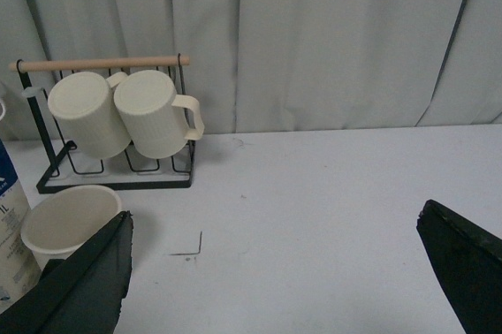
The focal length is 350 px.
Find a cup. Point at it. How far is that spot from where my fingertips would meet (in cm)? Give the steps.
Where the fingertips would meet: at (260, 213), depth ≈ 10.0 cm
Cup: at (60, 224), depth ≈ 38.8 cm
Ahead = object depth - fingertip depth = 38.8 - 10.0 = 28.8 cm
Right of the fingertips ≈ -19.9 cm
Down from the fingertips ≈ 7.8 cm
Distance = sqrt(ahead^2 + right^2 + down^2) = sqrt(28.8^2 + (-19.9)^2 + 7.8^2) = 35.9 cm
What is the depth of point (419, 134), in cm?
63.8
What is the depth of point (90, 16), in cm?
49.8
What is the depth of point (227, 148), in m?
0.606
